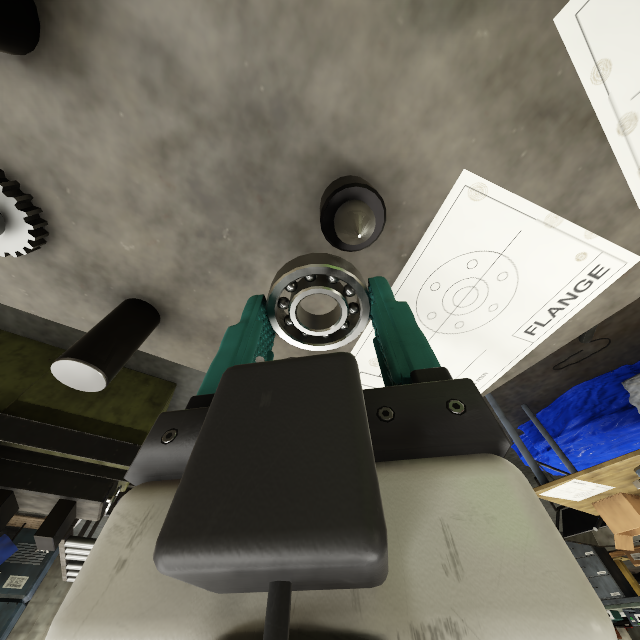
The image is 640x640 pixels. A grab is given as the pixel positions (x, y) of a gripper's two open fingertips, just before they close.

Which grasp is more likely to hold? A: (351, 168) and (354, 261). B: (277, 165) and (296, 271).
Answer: A

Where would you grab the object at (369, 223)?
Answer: [[322, 236], [387, 203]]

